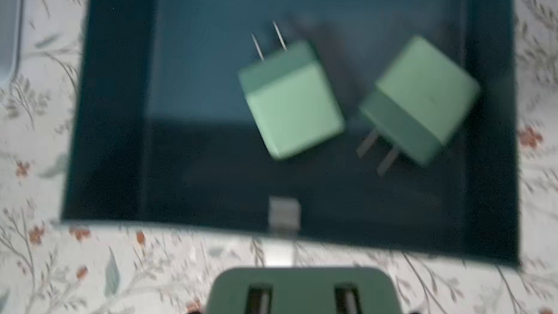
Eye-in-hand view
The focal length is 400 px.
width of the mint green cube-shaped plug at (292, 102) = 0.039 meters
the mint green cube-shaped plug at (292, 102) depth from viewpoint = 0.194 meters
